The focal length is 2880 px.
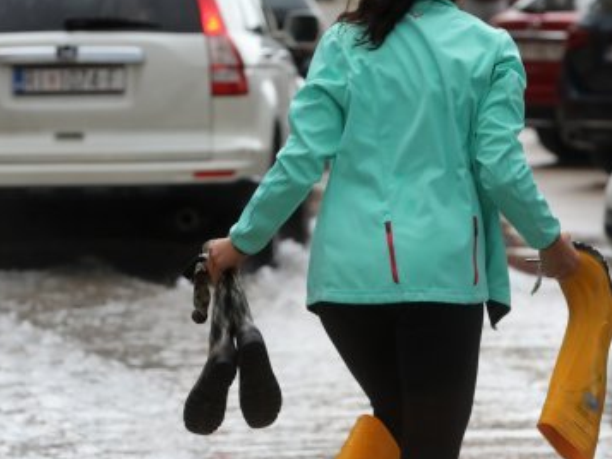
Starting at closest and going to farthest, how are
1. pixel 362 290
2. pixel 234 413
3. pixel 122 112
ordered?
pixel 362 290 → pixel 234 413 → pixel 122 112

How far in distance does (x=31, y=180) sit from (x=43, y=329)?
168 centimetres

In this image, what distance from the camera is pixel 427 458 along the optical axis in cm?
615

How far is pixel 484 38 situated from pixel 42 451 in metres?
3.44

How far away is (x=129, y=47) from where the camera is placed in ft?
44.7

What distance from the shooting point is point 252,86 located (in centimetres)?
1370

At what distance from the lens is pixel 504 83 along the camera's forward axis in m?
6.17

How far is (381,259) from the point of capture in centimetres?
606

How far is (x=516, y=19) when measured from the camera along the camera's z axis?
2206 centimetres

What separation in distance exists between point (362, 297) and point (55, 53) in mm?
7649

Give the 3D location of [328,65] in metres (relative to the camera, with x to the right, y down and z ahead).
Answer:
(0.05, -0.35, 6.24)

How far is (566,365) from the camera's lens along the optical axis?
254 inches

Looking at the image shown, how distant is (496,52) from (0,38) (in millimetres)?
7613

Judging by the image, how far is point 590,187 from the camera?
19.7m

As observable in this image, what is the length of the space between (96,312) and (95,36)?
5.40 ft

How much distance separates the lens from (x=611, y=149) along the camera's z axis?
787 inches

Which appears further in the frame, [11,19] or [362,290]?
[11,19]

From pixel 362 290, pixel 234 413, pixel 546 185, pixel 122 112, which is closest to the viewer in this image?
pixel 362 290

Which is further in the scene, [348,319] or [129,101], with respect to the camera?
[129,101]

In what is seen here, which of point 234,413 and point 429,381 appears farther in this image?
point 234,413

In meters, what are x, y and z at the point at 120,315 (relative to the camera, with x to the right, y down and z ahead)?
(-0.80, 0.38, 12.51)

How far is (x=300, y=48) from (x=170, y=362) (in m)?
6.33

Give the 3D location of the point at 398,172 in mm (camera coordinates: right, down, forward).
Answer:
(196, -122, 6125)
